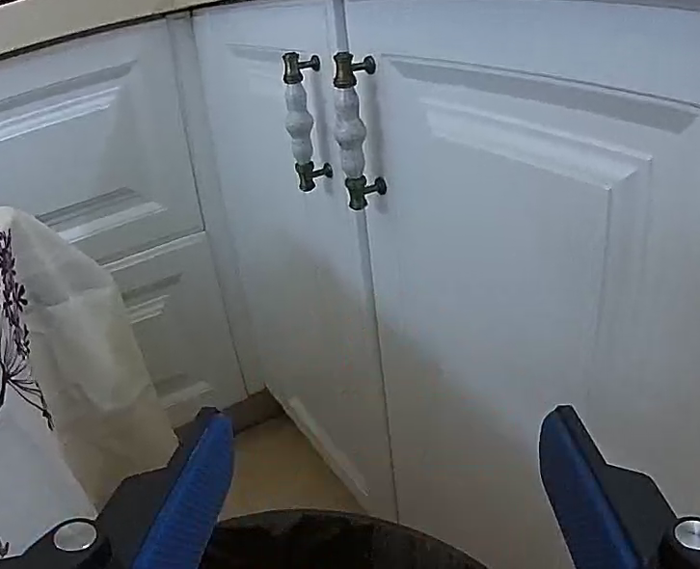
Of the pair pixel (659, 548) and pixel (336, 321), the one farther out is pixel (336, 321).
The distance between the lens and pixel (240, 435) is 100.8 cm.
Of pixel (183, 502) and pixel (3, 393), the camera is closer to pixel (183, 502).
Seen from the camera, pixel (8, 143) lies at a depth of 65.3 cm.
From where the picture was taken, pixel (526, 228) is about 32.6 cm away.
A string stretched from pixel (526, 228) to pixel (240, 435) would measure 79.9 cm.
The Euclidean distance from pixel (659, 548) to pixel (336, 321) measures 55.0 cm.
